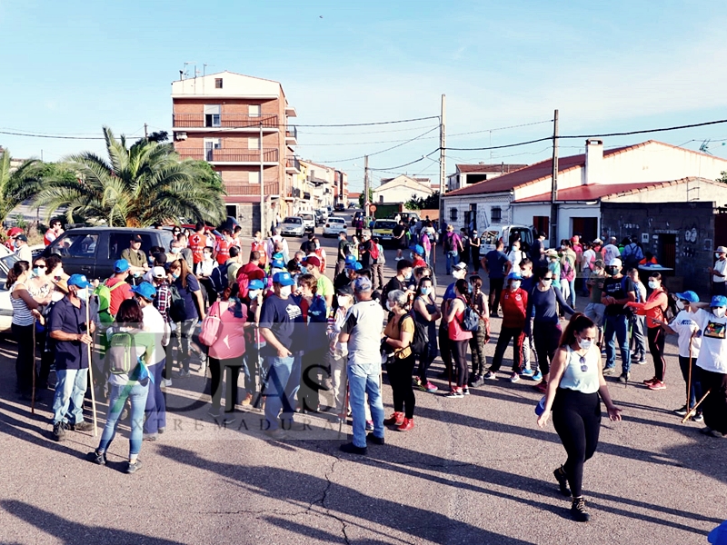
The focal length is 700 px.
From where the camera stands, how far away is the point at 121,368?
604cm

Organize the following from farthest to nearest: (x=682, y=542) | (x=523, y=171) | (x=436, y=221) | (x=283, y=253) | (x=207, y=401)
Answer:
(x=436, y=221) → (x=523, y=171) → (x=283, y=253) → (x=207, y=401) → (x=682, y=542)

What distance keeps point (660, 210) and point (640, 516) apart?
18474 millimetres

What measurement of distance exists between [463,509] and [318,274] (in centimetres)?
466

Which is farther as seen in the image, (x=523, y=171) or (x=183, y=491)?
(x=523, y=171)

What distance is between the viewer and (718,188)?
29.0 meters

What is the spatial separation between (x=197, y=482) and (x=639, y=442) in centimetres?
446

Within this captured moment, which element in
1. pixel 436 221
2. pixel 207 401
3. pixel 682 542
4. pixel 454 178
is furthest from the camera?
pixel 454 178

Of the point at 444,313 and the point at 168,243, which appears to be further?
the point at 168,243

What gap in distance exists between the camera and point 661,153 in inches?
1550

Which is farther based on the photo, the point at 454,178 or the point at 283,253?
the point at 454,178

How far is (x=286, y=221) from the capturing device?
49.1 metres

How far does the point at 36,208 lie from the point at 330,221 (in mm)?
27835

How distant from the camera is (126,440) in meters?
7.09

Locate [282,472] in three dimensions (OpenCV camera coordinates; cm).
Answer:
(-74, 183, 639)

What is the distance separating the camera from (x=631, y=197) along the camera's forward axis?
1116 inches

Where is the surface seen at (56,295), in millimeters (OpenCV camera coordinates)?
(-3334, 252, 7532)

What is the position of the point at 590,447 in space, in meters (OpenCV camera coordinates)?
(1.80, 1.39, 5.64)

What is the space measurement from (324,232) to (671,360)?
36898 millimetres

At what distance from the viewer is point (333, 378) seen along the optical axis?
28.7 ft

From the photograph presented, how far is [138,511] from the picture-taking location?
5.45 metres

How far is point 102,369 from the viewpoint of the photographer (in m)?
8.64

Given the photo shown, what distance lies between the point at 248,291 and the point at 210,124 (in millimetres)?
49624
